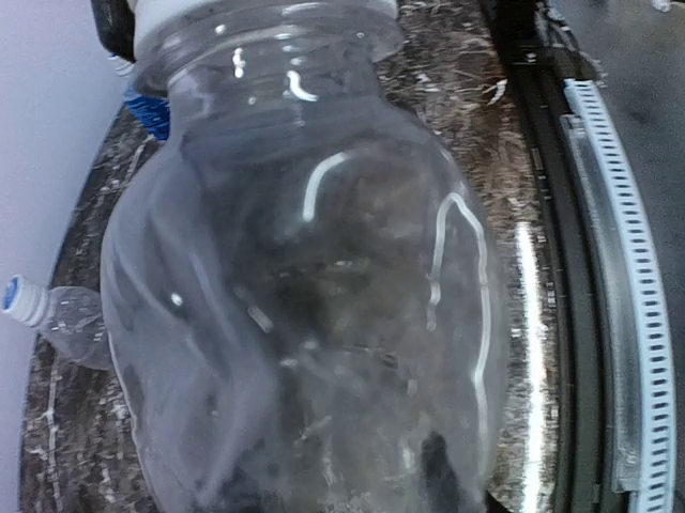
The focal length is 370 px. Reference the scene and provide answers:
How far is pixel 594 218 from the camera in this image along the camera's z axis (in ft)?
1.005

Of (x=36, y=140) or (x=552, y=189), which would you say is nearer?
(x=552, y=189)

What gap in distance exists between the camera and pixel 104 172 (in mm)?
570

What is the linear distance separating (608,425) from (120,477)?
0.514 m

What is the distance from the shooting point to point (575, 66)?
0.387m

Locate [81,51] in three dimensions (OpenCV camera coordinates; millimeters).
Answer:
(-514, -421, 543)

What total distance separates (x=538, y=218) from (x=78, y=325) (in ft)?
1.354

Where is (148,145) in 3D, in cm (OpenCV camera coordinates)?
(-31.8, -19.2, 55.5)

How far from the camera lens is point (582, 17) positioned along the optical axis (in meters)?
0.423

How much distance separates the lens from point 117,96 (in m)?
0.656

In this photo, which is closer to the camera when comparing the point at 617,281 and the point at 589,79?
the point at 617,281

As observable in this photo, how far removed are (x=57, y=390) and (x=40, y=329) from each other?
1.064ft

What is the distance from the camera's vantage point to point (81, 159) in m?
0.579

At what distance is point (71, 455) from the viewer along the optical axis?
35.9 cm

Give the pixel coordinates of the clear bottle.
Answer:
(301, 299)

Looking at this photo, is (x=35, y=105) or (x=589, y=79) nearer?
(x=589, y=79)

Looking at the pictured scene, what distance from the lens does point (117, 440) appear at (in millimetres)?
352

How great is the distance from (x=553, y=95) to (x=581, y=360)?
1.063 feet
